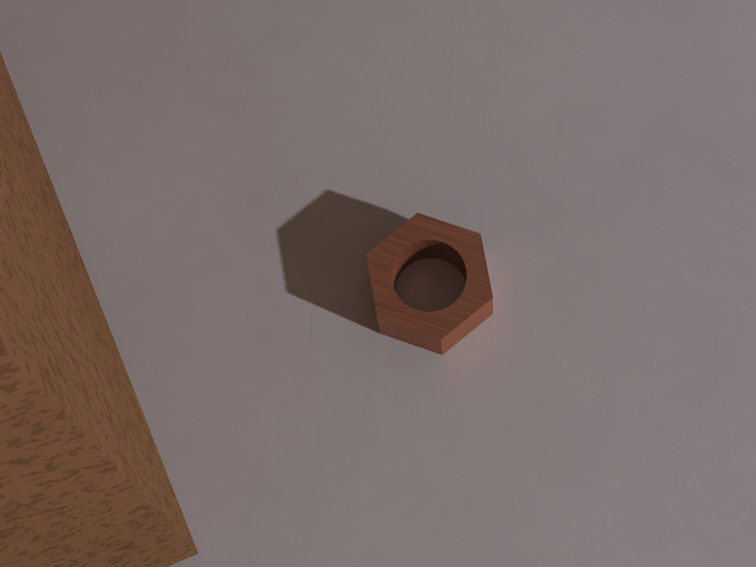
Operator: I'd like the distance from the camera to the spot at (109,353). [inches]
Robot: 20.1
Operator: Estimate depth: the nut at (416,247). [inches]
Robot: 21.2
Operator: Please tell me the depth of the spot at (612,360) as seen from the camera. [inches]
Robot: 21.2
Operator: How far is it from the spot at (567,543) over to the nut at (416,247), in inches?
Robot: 3.6
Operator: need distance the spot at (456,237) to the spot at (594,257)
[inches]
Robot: 1.7
